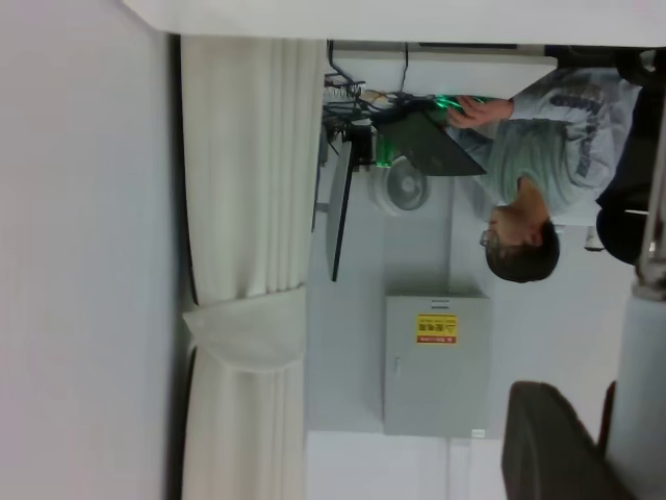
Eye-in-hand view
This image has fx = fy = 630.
**Question:** With the gripper opened to 0.4m, will the yellow label seen at x=435, y=328 fit between the fingers?
**Answer:** Yes

